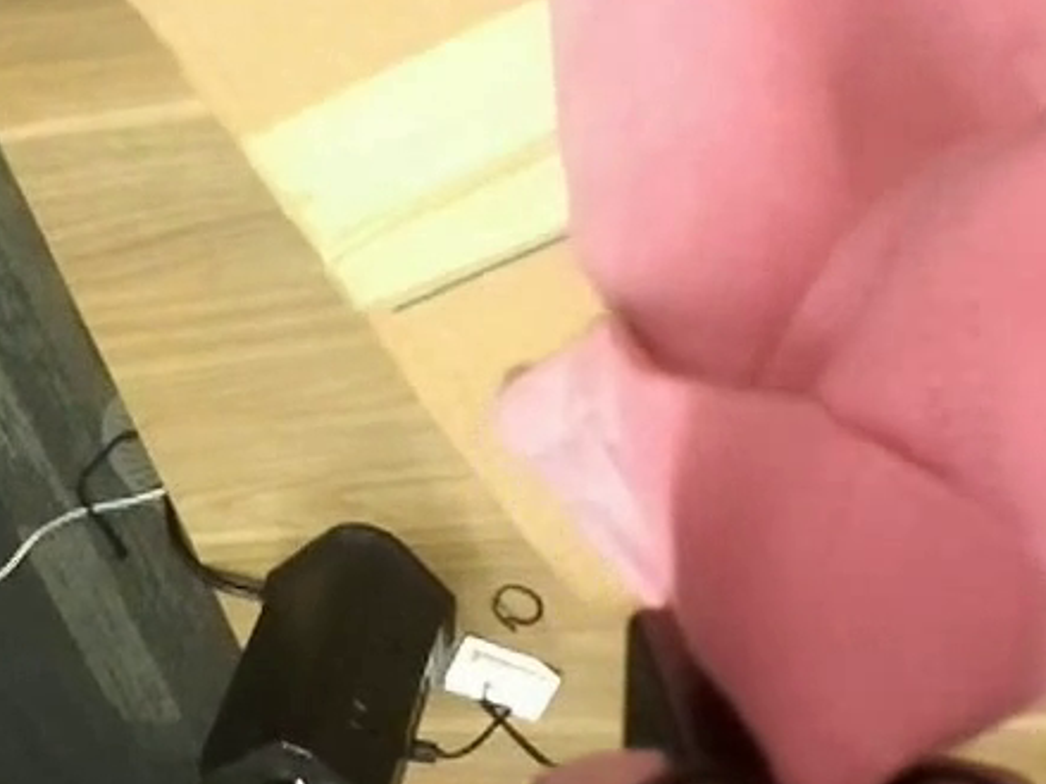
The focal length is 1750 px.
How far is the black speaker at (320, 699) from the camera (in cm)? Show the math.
Real span: about 10.6 cm
Opposite edges: (237, 669), (416, 735)
Apparent span = sqrt((416 - 237)^2 + (735 - 669)^2) = 191 px
Depth = focal length * real span / apparent span = 1750 * 10.6 / 191 = 97.1 cm
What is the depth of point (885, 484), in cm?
14.0
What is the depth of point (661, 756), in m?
0.146
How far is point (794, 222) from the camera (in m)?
0.151
